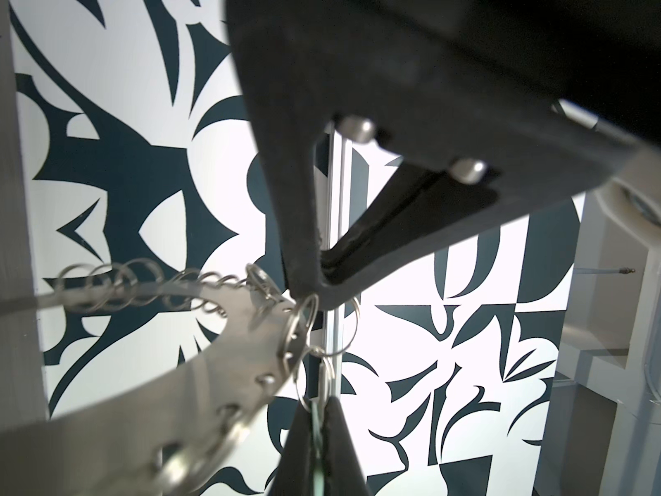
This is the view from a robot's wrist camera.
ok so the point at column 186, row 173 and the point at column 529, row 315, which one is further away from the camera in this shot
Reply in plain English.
Of the point at column 186, row 173 and the point at column 529, row 315, the more distant from the viewpoint is the point at column 529, row 315.
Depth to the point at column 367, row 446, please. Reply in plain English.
The camera is separated from the point at column 367, row 446 by 54.2 centimeters.
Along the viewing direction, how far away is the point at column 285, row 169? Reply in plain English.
The depth of the point at column 285, row 169 is 5.1 centimeters.
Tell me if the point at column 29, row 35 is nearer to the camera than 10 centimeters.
No.
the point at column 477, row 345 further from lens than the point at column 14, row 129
Yes.
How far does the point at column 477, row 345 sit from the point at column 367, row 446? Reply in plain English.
Straight-line distance, the point at column 367, row 446 to the point at column 477, row 345: 28.9 centimeters.
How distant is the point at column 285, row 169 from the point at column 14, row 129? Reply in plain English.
Taking depth into account, the point at column 14, row 129 and the point at column 285, row 169 are 44.4 centimeters apart.
